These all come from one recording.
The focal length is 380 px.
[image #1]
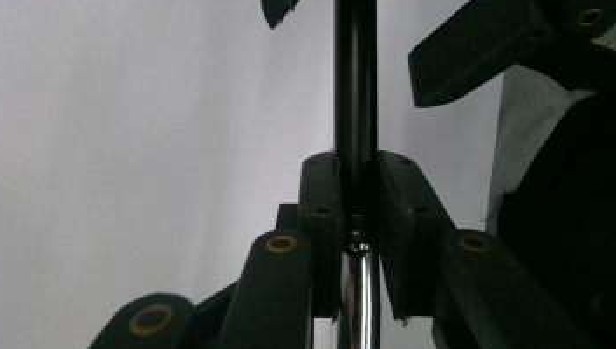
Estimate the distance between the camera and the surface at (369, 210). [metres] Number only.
0.090
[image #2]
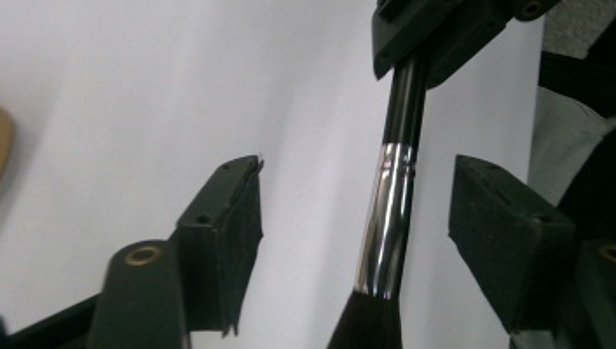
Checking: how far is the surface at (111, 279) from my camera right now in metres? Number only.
0.064
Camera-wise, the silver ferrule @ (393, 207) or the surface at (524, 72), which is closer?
silver ferrule @ (393, 207)
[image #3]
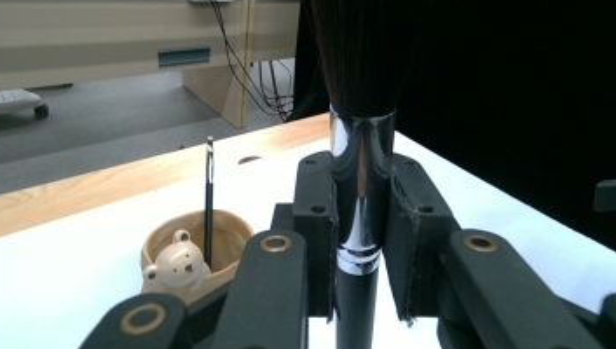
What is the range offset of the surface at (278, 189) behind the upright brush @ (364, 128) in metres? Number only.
0.383
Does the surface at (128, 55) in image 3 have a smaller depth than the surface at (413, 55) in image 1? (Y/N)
N
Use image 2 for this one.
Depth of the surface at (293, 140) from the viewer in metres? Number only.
0.225
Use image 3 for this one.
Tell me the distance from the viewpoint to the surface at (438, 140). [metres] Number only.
1.287
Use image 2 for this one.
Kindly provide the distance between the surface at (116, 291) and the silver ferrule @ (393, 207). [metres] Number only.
0.078
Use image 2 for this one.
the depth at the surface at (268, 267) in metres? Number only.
0.210
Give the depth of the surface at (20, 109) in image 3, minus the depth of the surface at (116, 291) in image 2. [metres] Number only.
1.518
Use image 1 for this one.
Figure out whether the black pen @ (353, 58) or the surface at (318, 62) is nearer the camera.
black pen @ (353, 58)
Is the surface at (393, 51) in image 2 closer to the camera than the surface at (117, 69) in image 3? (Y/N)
Y
